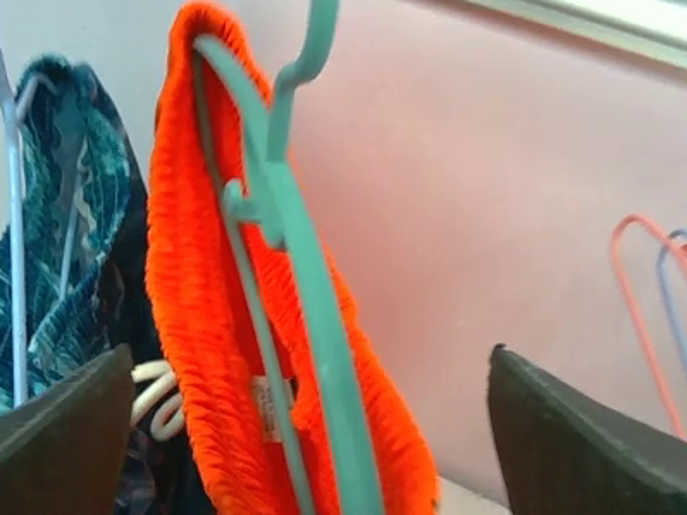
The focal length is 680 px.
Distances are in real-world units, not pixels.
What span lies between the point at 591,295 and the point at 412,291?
14.2 cm

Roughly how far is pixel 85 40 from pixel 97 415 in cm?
51.0

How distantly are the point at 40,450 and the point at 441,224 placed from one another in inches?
17.33

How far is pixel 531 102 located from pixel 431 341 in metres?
0.237

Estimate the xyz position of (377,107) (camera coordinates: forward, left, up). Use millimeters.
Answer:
(481, -24, 106)

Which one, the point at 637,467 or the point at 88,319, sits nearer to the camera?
the point at 637,467

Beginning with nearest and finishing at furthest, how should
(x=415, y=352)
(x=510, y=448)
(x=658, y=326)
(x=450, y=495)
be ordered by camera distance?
(x=510, y=448)
(x=658, y=326)
(x=415, y=352)
(x=450, y=495)

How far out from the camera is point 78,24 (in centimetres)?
54.8

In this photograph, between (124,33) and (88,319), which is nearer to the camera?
(88,319)

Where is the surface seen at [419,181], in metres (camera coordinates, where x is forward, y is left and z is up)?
(0.503, -0.056, 0.056)

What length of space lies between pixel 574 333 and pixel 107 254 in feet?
1.188

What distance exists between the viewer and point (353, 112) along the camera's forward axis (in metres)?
0.491

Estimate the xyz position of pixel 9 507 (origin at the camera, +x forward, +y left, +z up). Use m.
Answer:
(0.086, 0.044, -0.033)

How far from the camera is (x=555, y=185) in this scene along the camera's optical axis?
46.2cm

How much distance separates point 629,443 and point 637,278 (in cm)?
42.1

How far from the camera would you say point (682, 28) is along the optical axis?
0.159m

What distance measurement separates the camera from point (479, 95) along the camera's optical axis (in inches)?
17.62

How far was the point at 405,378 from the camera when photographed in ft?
2.083

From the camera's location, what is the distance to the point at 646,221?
0.448 metres

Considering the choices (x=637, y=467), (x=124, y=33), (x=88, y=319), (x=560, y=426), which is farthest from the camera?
(x=124, y=33)

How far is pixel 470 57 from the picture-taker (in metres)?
0.436

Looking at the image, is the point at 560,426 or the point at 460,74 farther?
the point at 460,74

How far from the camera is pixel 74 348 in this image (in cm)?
29.7
